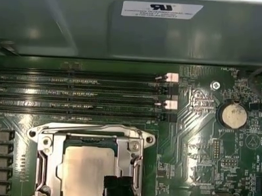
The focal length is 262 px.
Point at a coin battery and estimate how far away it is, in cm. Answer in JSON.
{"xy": [233, 115], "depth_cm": 20.6}
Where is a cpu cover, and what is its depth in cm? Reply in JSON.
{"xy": [44, 162], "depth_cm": 20.4}
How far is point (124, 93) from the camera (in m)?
0.210
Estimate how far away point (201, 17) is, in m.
0.110
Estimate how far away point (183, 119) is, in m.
0.212
